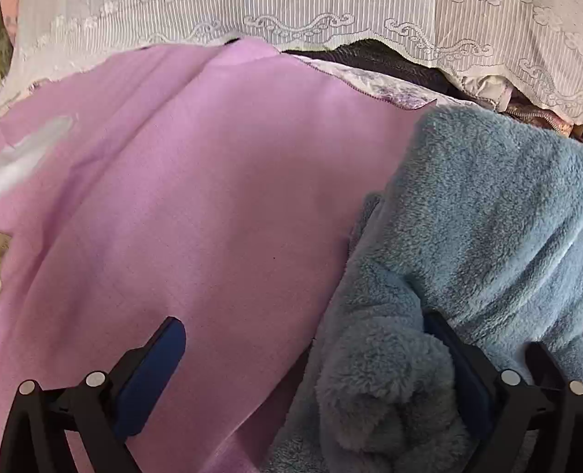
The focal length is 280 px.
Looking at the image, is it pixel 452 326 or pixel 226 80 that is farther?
pixel 226 80

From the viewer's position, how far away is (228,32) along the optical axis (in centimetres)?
38.8

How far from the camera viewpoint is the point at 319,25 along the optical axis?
0.354 meters

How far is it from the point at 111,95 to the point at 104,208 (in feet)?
0.748

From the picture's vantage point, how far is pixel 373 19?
32.4 centimetres

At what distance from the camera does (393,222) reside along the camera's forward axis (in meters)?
0.098

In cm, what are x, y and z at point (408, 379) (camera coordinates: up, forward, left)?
(-3.9, 6.6, -3.2)

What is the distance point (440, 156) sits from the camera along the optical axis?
92 mm

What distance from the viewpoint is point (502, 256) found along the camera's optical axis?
8.3 cm

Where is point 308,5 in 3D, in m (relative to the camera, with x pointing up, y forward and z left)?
(0.358, 0.330, -0.023)

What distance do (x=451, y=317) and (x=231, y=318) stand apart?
0.099m

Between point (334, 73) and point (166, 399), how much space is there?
0.367 metres

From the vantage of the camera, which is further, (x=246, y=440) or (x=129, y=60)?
(x=129, y=60)

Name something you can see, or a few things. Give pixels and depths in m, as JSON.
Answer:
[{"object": "pink blanket", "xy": [193, 198], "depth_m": 0.171}, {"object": "fluffy blue fleece garment", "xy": [478, 225], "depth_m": 0.089}]

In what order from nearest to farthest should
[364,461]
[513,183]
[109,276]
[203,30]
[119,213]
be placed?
[364,461]
[513,183]
[109,276]
[119,213]
[203,30]

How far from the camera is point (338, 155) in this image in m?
0.223

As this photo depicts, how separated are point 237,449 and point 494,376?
99mm

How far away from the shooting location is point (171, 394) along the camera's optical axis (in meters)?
0.101
